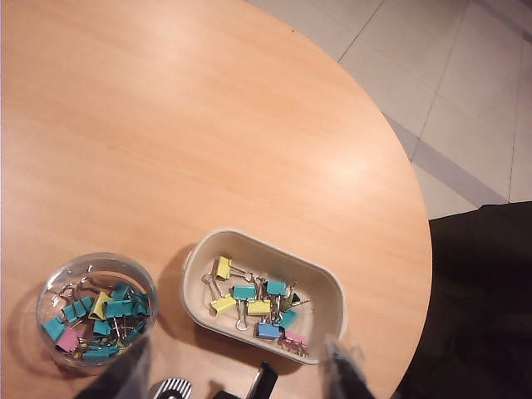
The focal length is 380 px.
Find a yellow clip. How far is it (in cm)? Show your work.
Location: (96, 313)
Endpoints: (96, 318), (104, 292)
Apparent span = √((104 − 96)² + (318 − 292)²) = 27 px
Actual span ≈ 2.5 cm
Distance from the camera = focal length × actual span ÷ apparent span = 380 × 2.5 ÷ 27 = 35.2 cm
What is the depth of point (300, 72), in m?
0.706
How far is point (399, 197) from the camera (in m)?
0.636
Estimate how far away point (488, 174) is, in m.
1.881
